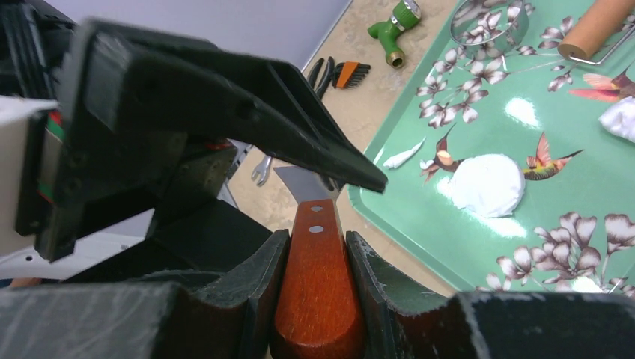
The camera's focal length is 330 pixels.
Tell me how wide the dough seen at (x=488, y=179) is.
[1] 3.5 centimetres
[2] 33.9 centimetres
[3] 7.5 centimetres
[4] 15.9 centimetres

3

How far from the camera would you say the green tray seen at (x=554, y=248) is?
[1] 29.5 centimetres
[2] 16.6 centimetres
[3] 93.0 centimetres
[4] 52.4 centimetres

1

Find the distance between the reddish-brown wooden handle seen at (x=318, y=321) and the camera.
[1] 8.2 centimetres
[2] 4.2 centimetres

1

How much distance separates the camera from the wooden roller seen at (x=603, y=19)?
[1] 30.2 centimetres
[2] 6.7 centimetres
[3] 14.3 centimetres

1

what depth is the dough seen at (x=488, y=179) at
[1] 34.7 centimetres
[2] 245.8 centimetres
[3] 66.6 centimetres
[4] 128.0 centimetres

1

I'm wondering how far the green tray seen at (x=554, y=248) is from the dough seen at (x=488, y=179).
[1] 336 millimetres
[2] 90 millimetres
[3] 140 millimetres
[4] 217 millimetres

2

